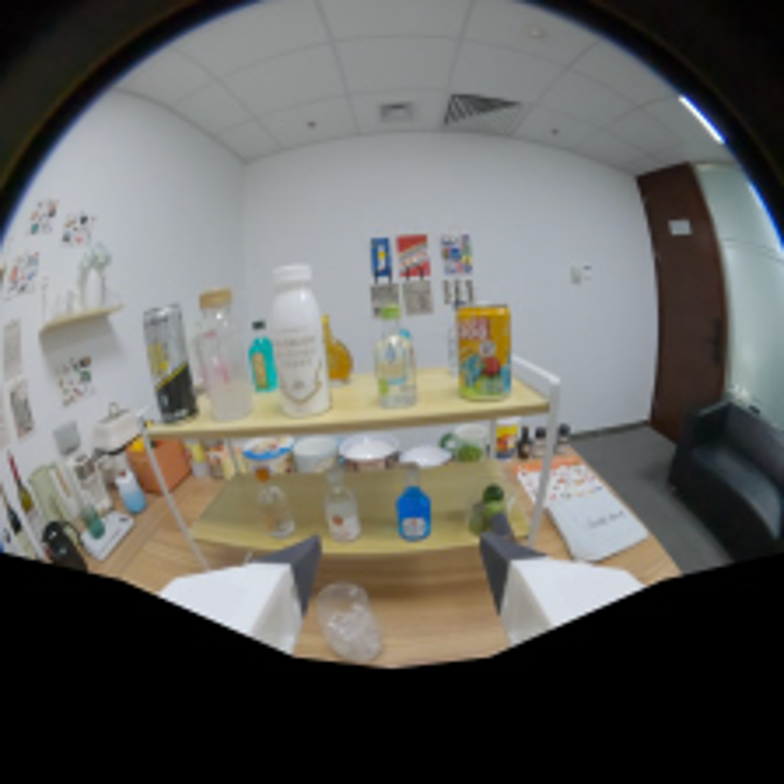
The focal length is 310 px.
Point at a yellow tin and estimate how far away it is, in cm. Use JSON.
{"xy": [484, 351], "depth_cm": 27.4}
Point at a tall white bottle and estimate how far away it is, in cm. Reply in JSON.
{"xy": [299, 341], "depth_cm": 27.3}
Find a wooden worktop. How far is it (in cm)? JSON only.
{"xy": [439, 617], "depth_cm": 36.1}
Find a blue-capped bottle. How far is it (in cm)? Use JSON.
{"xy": [414, 512], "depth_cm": 32.6}
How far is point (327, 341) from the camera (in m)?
0.388
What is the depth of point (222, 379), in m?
0.289
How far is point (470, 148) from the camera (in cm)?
164.5
